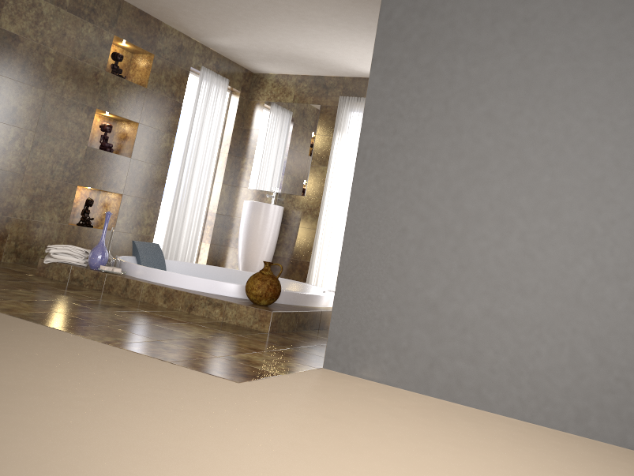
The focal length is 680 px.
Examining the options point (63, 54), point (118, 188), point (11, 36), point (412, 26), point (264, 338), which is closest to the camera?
point (412, 26)

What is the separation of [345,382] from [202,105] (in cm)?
504

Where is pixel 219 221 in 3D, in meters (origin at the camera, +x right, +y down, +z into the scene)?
(-1.16, -0.21, 8.20)

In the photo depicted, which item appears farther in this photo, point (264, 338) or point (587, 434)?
point (264, 338)

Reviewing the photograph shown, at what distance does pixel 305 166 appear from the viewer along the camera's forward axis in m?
7.87

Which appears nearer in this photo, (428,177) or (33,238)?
(428,177)

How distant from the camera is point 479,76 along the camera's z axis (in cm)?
313

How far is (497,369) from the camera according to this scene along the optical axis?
9.91 feet

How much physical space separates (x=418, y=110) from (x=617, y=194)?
967 mm

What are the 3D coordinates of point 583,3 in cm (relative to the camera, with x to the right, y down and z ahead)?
(121, -105, 294)

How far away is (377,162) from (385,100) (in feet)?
1.03

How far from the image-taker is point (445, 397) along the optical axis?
3109mm

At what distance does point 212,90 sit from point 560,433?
18.8ft

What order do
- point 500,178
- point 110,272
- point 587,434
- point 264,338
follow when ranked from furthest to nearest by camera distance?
point 110,272 → point 264,338 → point 500,178 → point 587,434

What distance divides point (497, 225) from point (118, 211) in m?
4.55

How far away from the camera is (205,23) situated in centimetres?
653

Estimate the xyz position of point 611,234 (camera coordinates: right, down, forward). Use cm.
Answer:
(121, -2, 284)

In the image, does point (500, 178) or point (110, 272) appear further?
point (110, 272)

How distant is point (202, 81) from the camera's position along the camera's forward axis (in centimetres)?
741

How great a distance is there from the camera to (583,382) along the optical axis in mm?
2867

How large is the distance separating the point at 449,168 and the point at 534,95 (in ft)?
1.68

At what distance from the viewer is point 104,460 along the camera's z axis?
5.53 feet

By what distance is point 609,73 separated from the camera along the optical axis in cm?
288
